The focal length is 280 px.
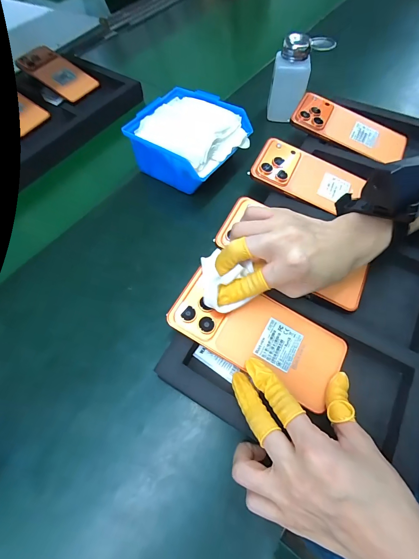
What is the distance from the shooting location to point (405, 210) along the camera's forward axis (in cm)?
23.2

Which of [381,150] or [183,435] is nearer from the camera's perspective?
[183,435]

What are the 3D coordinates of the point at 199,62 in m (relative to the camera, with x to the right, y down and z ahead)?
(-0.044, -0.979, 1.269)

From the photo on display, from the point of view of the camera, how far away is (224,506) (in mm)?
233

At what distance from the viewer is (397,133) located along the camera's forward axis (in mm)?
404

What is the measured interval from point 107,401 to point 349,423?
0.215m

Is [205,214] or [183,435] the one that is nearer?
[183,435]

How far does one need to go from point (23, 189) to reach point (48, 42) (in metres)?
0.547

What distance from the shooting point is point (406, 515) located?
0.554 ft

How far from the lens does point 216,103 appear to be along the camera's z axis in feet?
1.260

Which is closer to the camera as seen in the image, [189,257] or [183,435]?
[183,435]

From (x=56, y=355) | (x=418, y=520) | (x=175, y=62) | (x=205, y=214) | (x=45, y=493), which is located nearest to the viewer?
(x=418, y=520)

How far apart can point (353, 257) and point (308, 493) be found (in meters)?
0.184

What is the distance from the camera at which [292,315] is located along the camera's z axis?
10.88 inches

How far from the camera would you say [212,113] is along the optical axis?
1.278ft

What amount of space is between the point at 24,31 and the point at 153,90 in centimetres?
79.6

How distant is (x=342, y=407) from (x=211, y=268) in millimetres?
166

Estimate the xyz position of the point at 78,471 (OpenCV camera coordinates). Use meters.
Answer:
(-0.116, 0.170, 0.248)

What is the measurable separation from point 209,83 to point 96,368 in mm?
1617

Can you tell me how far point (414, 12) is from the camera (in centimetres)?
60.1

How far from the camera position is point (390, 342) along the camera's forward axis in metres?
0.260

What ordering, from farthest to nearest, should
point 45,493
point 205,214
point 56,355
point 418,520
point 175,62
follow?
point 175,62
point 205,214
point 56,355
point 45,493
point 418,520

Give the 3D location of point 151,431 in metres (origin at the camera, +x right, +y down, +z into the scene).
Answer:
(-0.053, 0.140, 0.259)
